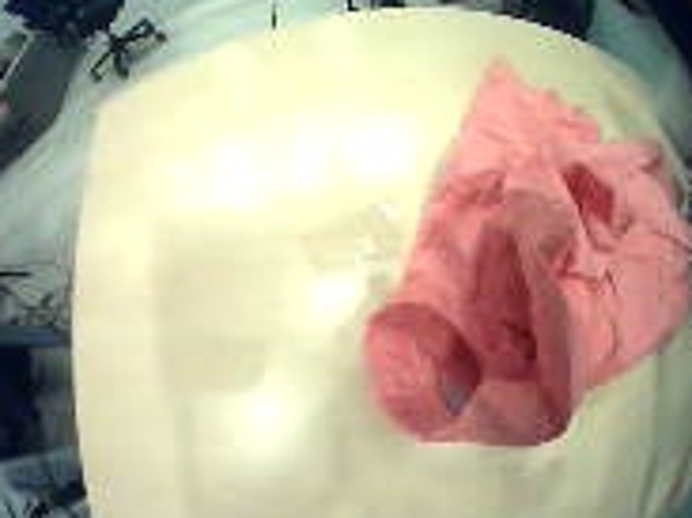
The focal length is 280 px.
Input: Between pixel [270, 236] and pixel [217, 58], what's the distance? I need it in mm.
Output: 284
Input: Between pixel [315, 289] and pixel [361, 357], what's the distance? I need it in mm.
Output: 64
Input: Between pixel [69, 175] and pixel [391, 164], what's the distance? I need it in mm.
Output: 2118
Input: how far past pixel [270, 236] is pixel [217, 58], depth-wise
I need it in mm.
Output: 80
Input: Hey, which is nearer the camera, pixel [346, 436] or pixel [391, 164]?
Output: pixel [346, 436]
